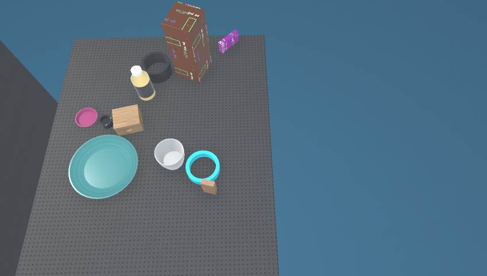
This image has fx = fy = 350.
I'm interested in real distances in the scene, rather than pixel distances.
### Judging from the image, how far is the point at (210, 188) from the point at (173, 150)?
7.2 inches

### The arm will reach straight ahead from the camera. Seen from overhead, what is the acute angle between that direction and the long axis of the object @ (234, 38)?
45°

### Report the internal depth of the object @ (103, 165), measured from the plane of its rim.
0.7 inches

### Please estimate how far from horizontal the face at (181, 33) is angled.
89°

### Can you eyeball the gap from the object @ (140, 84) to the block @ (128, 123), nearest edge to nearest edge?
1.7 inches

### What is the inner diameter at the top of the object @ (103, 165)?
7.4 inches

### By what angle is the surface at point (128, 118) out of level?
0°

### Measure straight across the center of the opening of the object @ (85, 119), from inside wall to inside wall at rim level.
2.4 inches

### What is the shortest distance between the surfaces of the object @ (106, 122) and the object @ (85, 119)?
0.4 inches

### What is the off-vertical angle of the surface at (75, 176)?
60°

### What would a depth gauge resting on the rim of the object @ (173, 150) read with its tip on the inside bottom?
2.4 inches

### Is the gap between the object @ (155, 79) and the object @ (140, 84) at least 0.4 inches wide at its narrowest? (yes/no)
Yes

